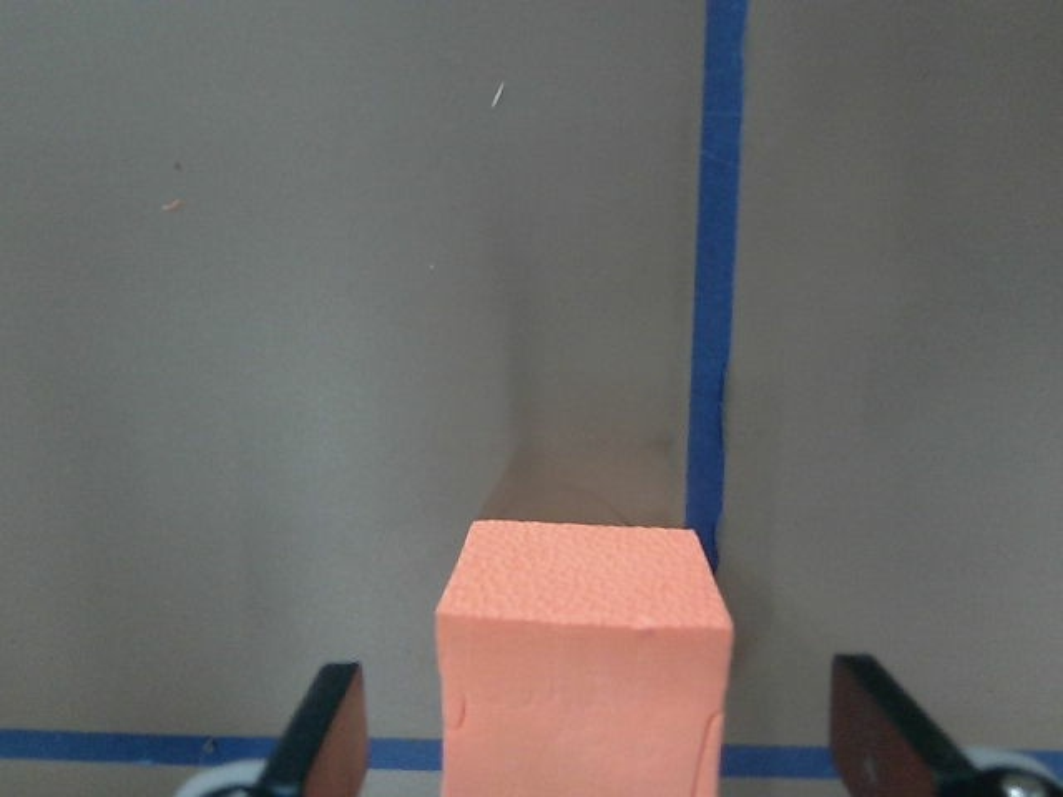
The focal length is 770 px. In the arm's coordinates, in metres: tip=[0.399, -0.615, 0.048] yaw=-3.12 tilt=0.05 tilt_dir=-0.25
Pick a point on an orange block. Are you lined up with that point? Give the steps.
Orange block: pixel (585, 635)
Where the gripper would land: (591, 678)
Offset right in the image ≈ -0.002 m
Offset up in the image ≈ 0.014 m
Image right, in the arm's axes = (cos(yaw), sin(yaw)) = (cos(-3.12), sin(-3.12)) = (-1.000, -0.022)
Image up, in the arm's axes = (-sin(yaw), cos(yaw)) = (0.022, -1.000)
Move = offset right × image right + offset up × image up = -0.002 × (-1.000, -0.022) + 0.014 × (0.022, -1.000) = (0.002, -0.014) m
New position = tip + move = (0.399, -0.615) + (0.002, -0.014) = (0.401, -0.629) m
Length of the move = √(0.002² + (-0.014)²) = 0.014 m
Lined up (within 0.02 m)? 0.014 < 0.02, so yes
